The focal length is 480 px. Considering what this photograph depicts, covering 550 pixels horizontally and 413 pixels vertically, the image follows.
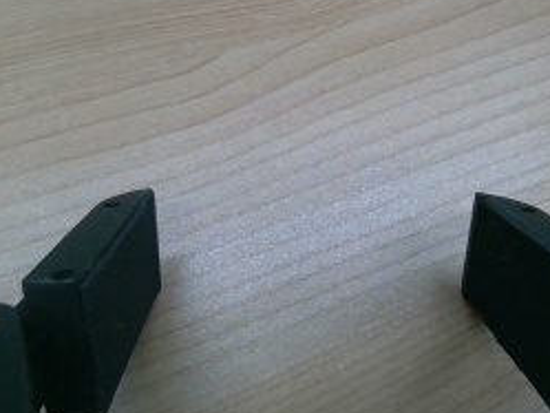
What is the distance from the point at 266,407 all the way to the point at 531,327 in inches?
2.17

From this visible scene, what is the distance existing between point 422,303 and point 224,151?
0.205 feet

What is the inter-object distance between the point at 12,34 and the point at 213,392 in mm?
122

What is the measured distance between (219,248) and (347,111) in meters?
0.05

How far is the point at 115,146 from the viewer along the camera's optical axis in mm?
127

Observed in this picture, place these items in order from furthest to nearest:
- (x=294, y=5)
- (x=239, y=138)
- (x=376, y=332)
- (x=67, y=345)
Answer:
1. (x=294, y=5)
2. (x=239, y=138)
3. (x=376, y=332)
4. (x=67, y=345)

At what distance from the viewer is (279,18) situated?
5.93 inches

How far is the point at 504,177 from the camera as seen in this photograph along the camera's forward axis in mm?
126

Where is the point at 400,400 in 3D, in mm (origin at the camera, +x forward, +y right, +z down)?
(103, 27, 41)

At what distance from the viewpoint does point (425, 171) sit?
127 millimetres

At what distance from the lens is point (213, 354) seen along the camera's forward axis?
106 mm

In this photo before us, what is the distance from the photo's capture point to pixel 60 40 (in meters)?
0.14

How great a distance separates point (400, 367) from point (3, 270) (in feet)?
0.31

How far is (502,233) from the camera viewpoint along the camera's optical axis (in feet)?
0.26

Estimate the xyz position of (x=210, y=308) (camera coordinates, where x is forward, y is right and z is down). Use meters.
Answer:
(0.110, -0.015, 0.023)

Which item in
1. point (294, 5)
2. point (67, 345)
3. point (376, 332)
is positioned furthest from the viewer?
point (294, 5)

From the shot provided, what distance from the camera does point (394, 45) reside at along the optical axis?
147mm

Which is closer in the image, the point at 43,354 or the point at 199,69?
the point at 43,354

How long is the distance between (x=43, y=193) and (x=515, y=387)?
12.0cm

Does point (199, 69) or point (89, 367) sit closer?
point (89, 367)

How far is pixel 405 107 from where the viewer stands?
0.14m

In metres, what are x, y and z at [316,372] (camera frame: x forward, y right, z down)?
(0.105, 0.009, 0.036)
